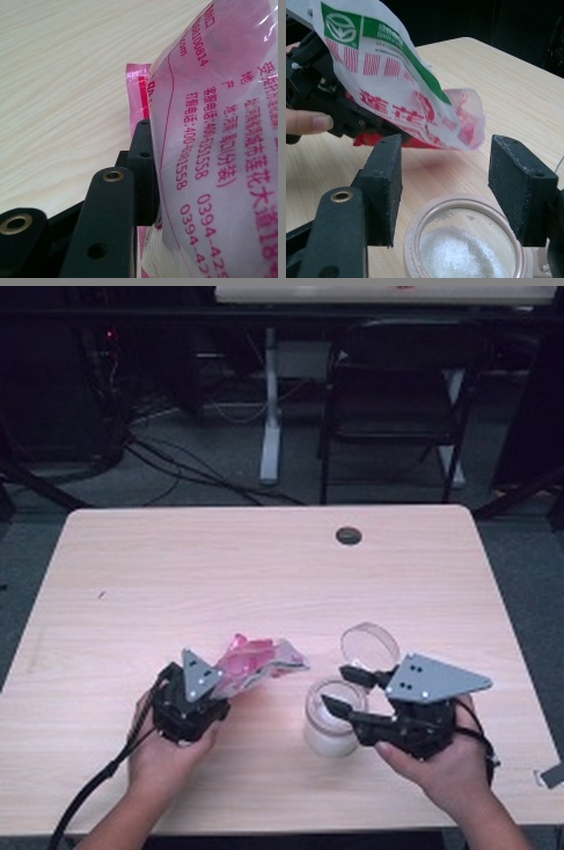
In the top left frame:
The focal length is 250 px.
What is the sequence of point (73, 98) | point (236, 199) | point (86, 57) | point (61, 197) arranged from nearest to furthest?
1. point (236, 199)
2. point (61, 197)
3. point (73, 98)
4. point (86, 57)

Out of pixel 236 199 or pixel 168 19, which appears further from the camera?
pixel 168 19

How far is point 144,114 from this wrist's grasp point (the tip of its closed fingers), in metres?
0.05

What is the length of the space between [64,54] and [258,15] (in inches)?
9.05

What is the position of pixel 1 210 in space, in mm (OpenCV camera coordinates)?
(-93, 49, 184)

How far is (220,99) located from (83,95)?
0.550 ft

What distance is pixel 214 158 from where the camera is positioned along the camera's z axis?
0.07m

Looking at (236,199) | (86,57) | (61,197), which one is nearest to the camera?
(236,199)

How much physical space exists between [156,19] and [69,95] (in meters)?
0.13

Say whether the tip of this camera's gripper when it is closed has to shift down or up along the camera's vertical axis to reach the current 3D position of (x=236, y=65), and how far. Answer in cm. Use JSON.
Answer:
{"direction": "up", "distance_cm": 2.9}

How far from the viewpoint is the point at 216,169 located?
0.07m

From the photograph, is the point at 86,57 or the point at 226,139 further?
the point at 86,57

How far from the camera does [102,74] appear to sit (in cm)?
24.4

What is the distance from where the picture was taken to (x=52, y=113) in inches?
9.00

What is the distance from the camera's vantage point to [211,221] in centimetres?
6.1

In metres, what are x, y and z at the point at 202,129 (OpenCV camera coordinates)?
(0.021, -0.003, 0.082)

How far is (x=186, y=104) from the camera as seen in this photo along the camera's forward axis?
9.4 cm

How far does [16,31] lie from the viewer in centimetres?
32.6

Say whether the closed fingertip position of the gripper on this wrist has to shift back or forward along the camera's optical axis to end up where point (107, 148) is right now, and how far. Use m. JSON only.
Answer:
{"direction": "forward", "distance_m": 0.084}

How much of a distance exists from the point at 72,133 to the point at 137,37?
12.8cm

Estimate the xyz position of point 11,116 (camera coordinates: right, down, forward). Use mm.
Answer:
(-111, -20, 238)

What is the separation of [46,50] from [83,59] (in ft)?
0.17

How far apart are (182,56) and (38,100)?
0.17 metres

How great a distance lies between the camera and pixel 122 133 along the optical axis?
19.8 cm

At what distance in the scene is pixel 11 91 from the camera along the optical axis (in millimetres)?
259

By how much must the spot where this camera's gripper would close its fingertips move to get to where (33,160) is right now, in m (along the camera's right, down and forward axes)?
(-0.104, 0.014, 0.093)

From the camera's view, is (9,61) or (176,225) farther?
(9,61)
